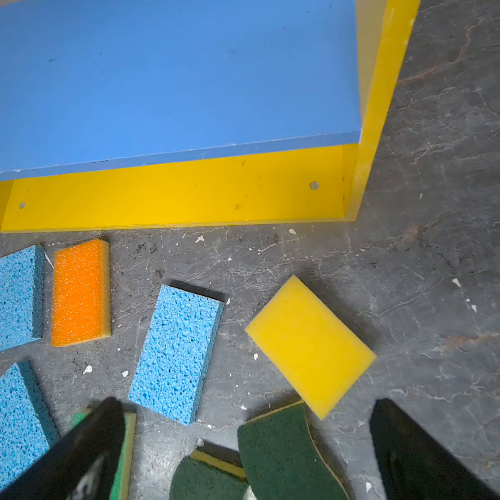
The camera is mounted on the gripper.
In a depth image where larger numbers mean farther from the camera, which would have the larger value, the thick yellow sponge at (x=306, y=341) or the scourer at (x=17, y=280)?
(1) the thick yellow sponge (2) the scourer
2
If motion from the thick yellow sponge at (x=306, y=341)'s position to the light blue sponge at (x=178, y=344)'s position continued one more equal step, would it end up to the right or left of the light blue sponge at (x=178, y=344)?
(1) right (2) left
2
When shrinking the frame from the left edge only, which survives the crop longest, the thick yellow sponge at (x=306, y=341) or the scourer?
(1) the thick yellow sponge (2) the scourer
1
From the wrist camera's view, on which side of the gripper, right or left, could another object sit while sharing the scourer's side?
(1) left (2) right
1
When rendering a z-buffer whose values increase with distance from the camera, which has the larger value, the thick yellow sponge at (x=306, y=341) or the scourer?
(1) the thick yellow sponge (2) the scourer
2
